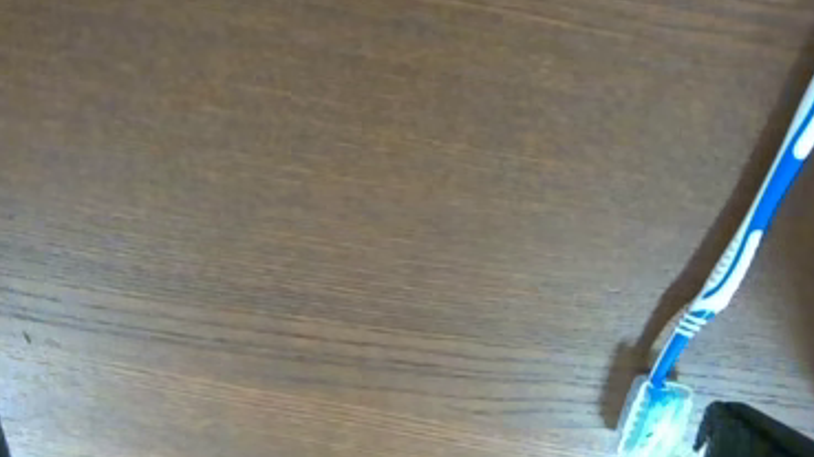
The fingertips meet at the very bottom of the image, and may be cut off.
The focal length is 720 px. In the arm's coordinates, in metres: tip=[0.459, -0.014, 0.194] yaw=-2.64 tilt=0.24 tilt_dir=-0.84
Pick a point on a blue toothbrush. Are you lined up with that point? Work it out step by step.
Blue toothbrush: at (751, 243)
Spot straight below the gripper: (390, 165)
Offset right in the picture ≈ 0.145 m
Offset up in the picture ≈ -0.027 m
Picture right, in the arm's axes = (cos(yaw), sin(yaw)) = (cos(-2.64), sin(-2.64)) = (-0.877, -0.481)
Picture up, in the arm's axes = (-sin(yaw), cos(yaw)) = (0.481, -0.877)
Move = offset right * picture right + offset up * picture up = 0.145 * (-0.877, -0.481) + (-0.027) * (0.481, -0.877) = (-0.140, -0.046) m
Goal = tip + move = (0.459, -0.014) + (-0.140, -0.046) = (0.319, -0.060) m
Length of the move = sqrt((-0.140)^2 + (-0.046)^2) = 0.147 m
Lined up (within 0.02 m)? 0.147 >= 0.02, so no
